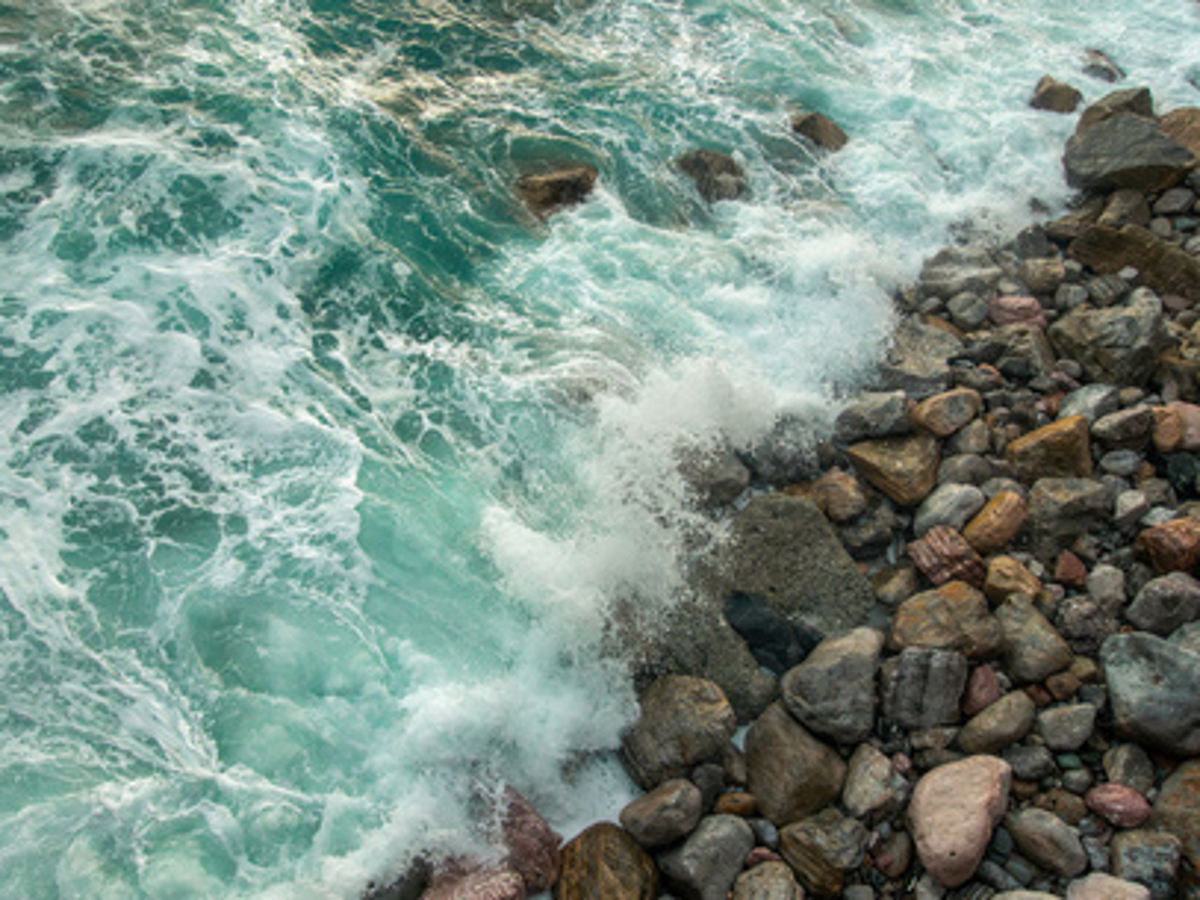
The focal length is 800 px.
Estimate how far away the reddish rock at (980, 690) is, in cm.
505.1
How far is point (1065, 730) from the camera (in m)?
4.773
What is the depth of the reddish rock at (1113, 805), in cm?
443.0
